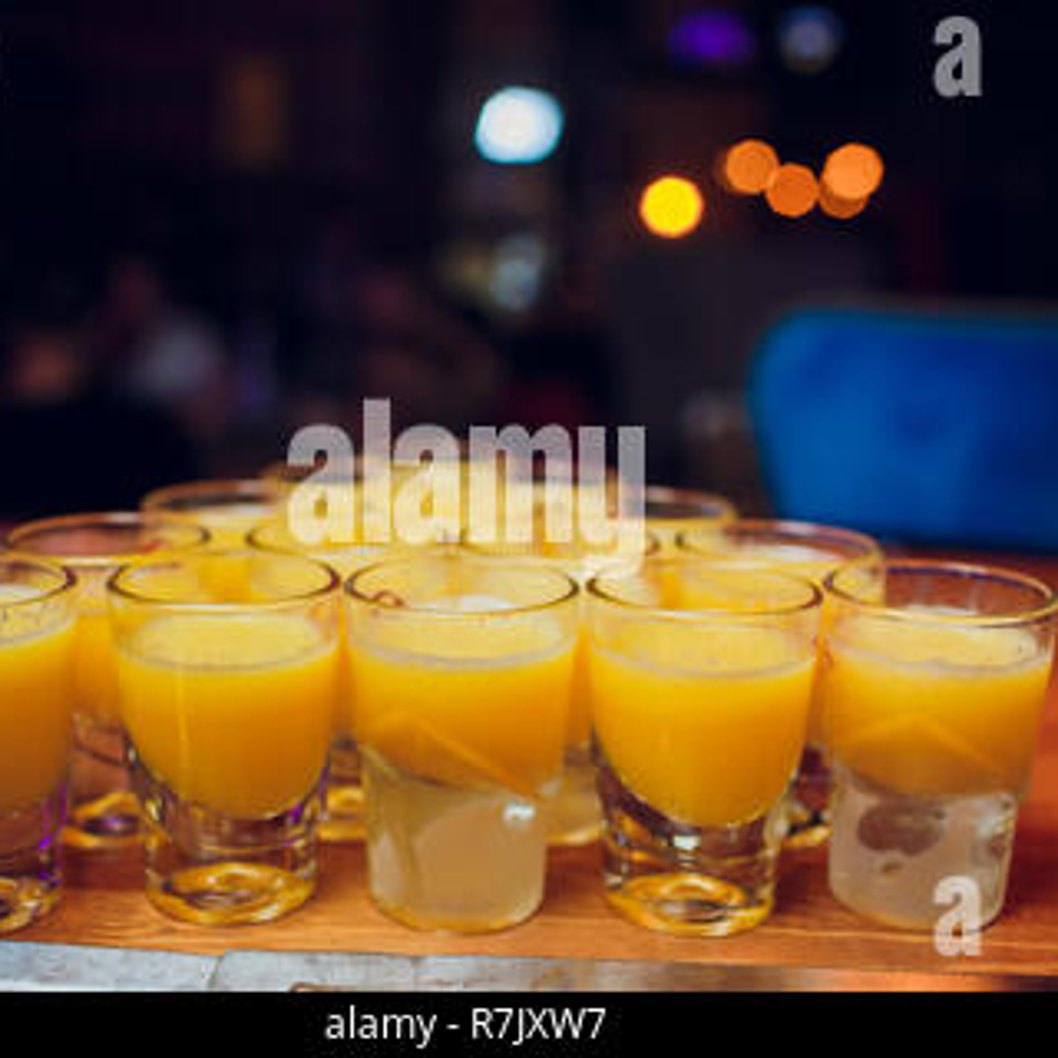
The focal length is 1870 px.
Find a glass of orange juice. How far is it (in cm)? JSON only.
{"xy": [699, 735], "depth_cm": 38.0}
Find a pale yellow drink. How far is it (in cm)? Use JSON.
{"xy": [461, 732], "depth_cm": 38.1}
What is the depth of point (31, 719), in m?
0.384
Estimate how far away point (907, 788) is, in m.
0.389
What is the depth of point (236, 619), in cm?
38.2
